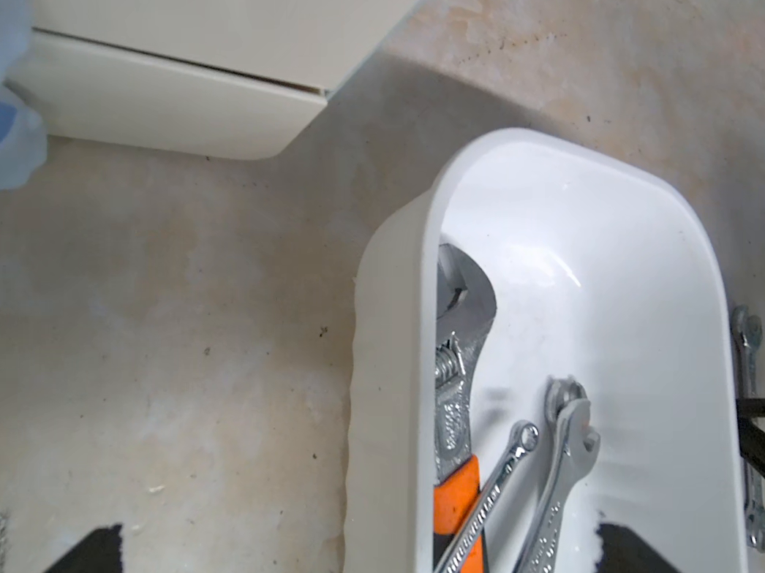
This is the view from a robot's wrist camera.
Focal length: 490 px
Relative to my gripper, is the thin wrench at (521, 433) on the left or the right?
right

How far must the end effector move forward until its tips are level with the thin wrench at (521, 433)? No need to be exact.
4 inches ahead.

